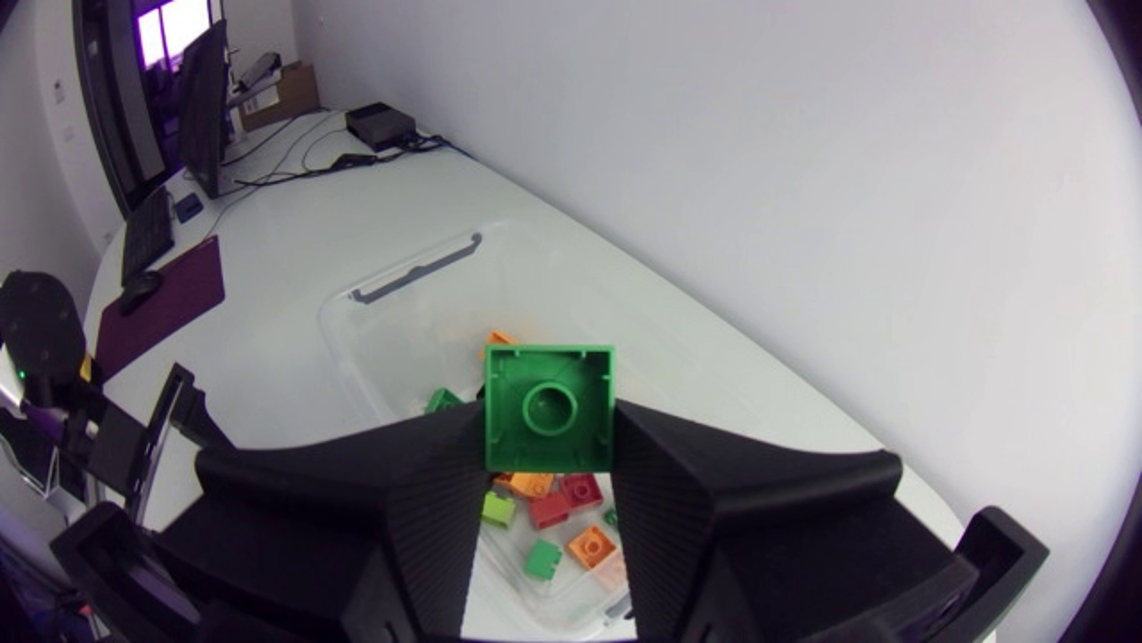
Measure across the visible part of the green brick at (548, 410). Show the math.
True span ~ 3.3 cm
Edges: (548, 345), (548, 472)
Span in the image = 472 - 345 = 127 px
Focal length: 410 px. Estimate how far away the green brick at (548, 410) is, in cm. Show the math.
Distance from the camera = focal length * true span / span in the image = 410 * 3.3 / 127 = 10.7 cm
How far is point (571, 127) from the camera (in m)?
0.598
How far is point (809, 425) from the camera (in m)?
0.412
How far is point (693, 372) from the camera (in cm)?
25.5
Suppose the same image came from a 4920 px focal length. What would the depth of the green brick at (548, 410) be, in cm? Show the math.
Distance from the camera = focal length * true span / span in the image = 4920 * 3.3 / 127 = 127.8 cm
